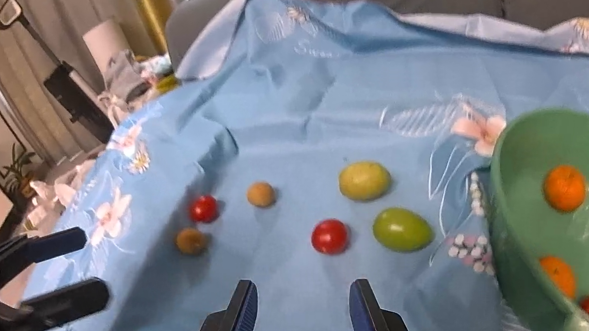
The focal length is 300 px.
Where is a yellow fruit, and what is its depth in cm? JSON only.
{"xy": [362, 181], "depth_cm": 25.2}
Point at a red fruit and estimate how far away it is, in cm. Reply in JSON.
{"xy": [330, 235], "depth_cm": 22.9}
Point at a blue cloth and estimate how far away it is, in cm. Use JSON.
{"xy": [308, 88], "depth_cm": 38.1}
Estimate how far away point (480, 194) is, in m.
0.200
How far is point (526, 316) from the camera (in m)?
0.139
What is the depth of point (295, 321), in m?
0.209
